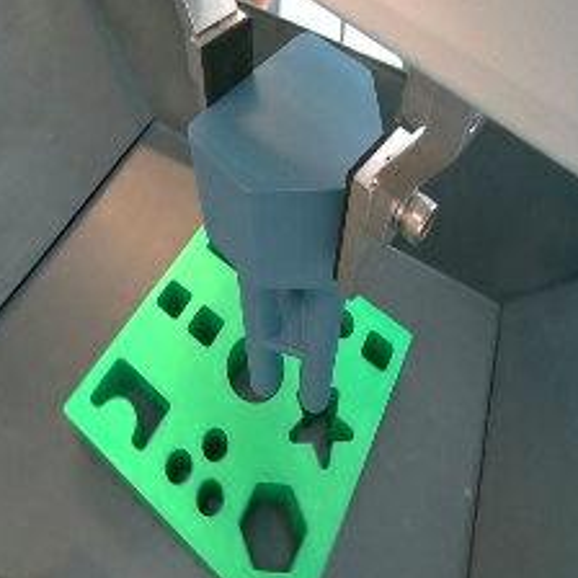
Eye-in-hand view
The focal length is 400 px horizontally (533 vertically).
Operator: Which is at less depth: pixel (187, 313) or pixel (272, 207)?
Robot: Pixel (272, 207) is nearer.
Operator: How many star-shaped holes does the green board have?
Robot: Just one
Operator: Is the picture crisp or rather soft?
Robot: The picture is rather soft and low in resolution, though the main shapes are still clear.
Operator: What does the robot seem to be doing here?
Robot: Inserting a peg piece into a board
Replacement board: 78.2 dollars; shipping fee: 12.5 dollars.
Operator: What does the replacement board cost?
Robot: The replacement board costs 78.2 dollars.
Operator: How far off is the board located at (138, 362) from whoever took this picture?
Robot: It's 35.5 centimeters away.
Operator: Pixel (527, 336) or pixel (341, 107): which one is farther away from the camera?
Robot: Pixel (527, 336) is further.
